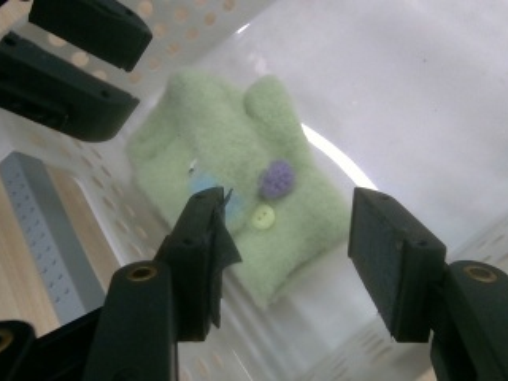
**If this photo were cut into a left photo and a right photo, which one, right or left, would the white perforated basket at (440, 86) mostly be missing from?**
left

**Moving sideways at a steady speed, the white perforated basket at (440, 86) would exit the picture quickest by heading which way, right or left?**
right

